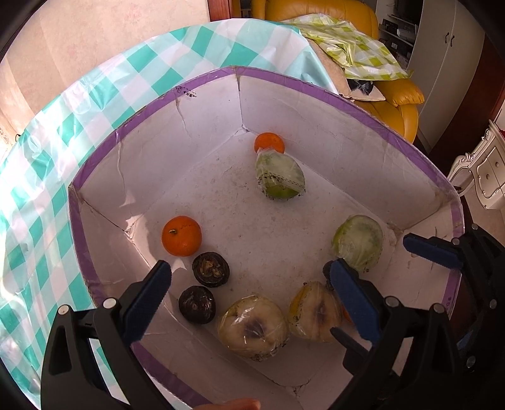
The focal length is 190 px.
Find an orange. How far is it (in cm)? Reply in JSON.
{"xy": [181, 235], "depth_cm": 18.5}
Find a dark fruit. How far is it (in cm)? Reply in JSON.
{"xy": [197, 303], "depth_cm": 16.5}
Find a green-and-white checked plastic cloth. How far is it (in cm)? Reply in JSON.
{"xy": [363, 57], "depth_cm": 60.0}
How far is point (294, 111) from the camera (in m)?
0.206
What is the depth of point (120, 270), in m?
0.137
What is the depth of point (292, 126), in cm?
22.6
